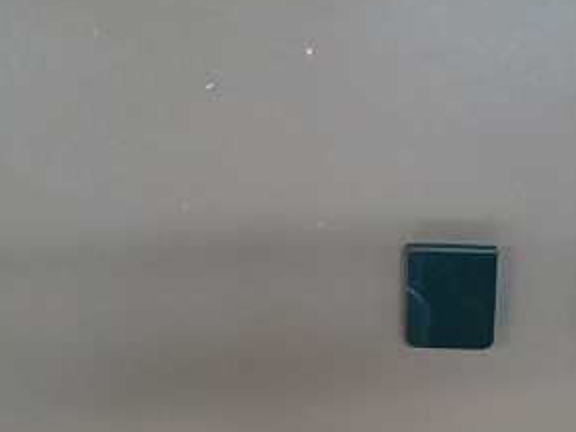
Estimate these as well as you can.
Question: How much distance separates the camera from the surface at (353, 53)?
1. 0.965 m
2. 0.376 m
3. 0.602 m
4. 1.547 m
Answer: 3. 0.602 m

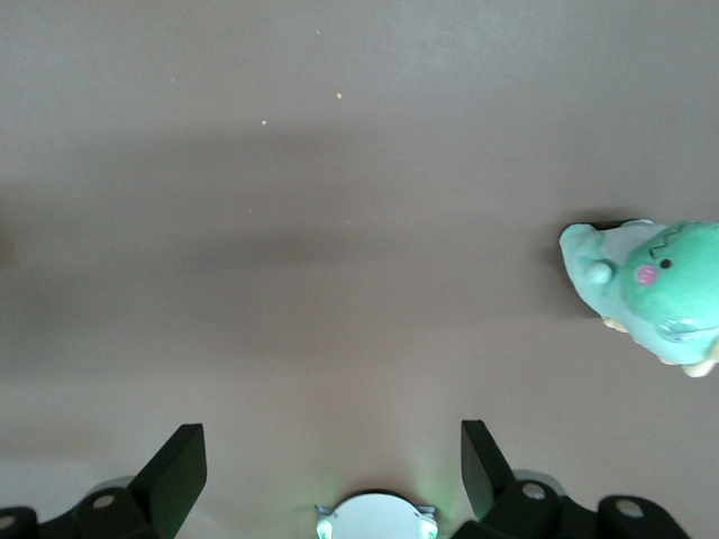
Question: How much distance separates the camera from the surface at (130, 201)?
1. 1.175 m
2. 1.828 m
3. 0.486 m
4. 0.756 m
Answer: 3. 0.486 m

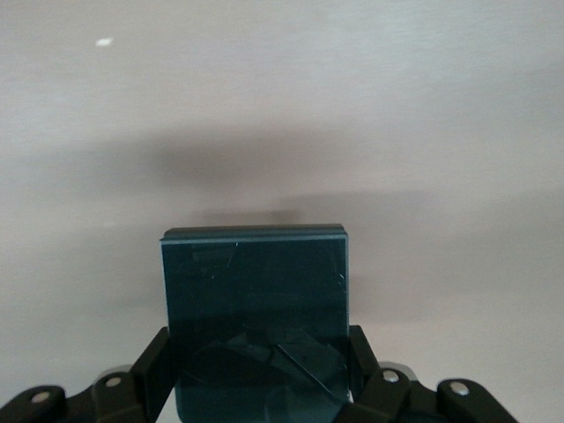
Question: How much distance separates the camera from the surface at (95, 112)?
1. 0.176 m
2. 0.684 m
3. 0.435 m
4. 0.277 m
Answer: 1. 0.176 m

